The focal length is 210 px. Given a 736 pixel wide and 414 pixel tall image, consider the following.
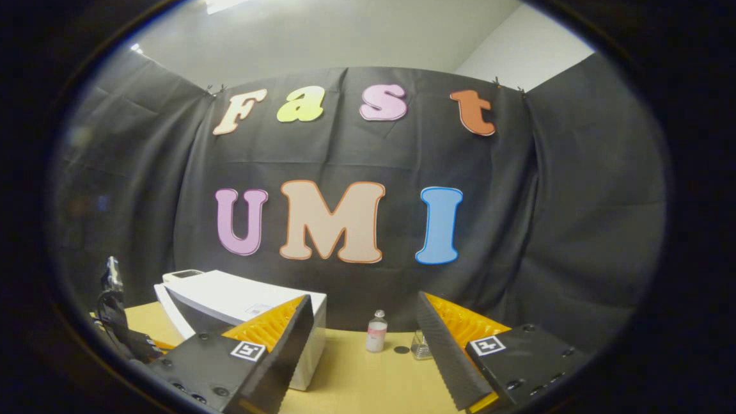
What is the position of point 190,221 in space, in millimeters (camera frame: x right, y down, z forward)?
(-868, 77, 713)

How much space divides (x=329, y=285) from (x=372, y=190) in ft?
1.351

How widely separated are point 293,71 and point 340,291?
124.1 centimetres

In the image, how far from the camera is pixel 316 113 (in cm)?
75.4

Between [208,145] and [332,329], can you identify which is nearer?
[332,329]

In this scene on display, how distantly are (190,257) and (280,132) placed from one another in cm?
81.6

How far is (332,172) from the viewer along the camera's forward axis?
71.5 cm

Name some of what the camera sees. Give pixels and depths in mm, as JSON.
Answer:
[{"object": "small bottle", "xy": [376, 331], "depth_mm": 532}]

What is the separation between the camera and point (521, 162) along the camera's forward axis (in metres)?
0.674

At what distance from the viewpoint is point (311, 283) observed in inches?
26.60

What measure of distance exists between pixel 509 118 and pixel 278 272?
1.257 m

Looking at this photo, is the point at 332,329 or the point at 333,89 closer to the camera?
the point at 332,329

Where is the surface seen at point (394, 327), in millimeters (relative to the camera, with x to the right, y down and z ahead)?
(109, 533, 667)

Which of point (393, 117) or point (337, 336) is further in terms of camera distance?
point (393, 117)

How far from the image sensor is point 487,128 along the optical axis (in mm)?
713

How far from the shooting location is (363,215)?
2.264 ft

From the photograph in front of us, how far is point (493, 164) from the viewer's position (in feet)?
2.321

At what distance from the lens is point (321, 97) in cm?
76.3
